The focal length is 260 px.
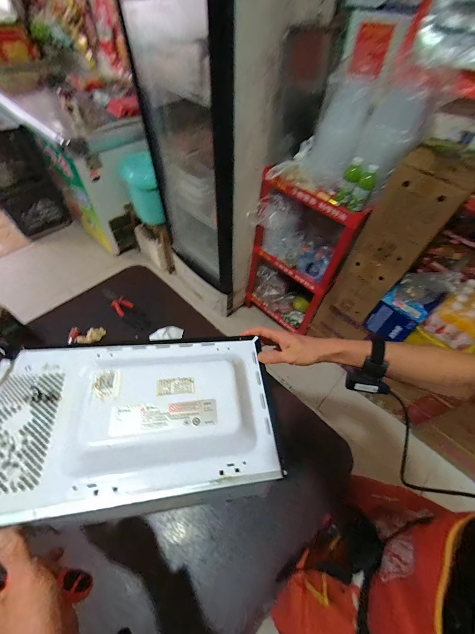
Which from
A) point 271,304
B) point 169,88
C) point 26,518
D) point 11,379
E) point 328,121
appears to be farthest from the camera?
point 271,304

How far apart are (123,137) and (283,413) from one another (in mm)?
1724

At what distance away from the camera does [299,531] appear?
579 millimetres

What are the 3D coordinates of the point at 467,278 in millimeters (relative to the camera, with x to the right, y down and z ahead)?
(943, -156, 1055)

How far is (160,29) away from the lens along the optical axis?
2.916 ft

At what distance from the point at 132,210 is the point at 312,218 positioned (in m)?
1.281

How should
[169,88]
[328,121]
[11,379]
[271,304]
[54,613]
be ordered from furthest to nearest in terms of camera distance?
[271,304]
[169,88]
[328,121]
[11,379]
[54,613]

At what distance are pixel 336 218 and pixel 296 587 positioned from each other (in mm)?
1097

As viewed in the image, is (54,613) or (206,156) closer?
(54,613)

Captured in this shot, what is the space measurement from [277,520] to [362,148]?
1176 mm

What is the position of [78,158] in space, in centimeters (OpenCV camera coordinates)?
(-95.9, -95.5, 155.1)

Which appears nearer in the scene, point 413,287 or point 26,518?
point 26,518

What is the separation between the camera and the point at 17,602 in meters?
0.261

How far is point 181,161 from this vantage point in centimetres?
130.4

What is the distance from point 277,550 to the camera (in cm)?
55.2

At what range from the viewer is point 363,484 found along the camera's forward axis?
0.626 metres

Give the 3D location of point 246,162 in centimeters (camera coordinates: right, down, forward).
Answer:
(3.8, -63.4, 106.3)

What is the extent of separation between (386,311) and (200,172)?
1076 millimetres

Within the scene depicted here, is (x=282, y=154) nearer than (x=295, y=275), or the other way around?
(x=282, y=154)

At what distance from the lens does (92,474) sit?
13.24 inches

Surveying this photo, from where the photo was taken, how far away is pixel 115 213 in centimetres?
180.8

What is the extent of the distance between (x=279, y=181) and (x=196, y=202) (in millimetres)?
476

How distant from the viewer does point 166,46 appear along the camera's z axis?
925 millimetres
